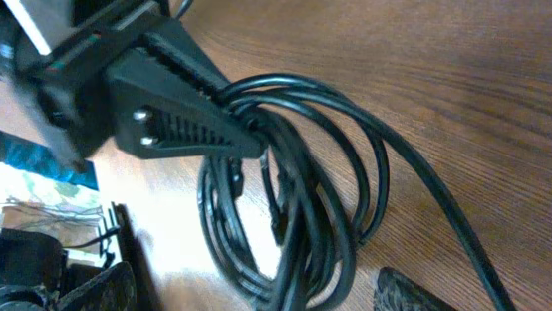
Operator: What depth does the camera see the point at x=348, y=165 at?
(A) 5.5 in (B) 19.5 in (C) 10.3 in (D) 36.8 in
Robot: C
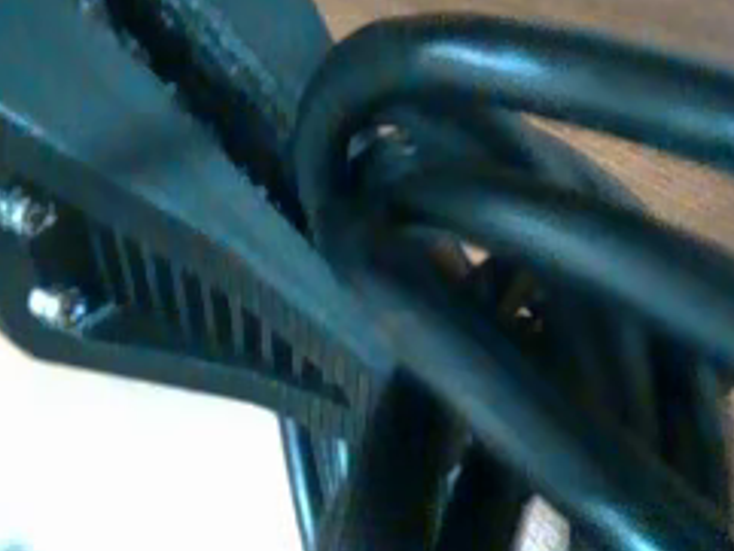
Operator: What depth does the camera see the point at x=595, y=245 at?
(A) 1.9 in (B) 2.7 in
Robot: B
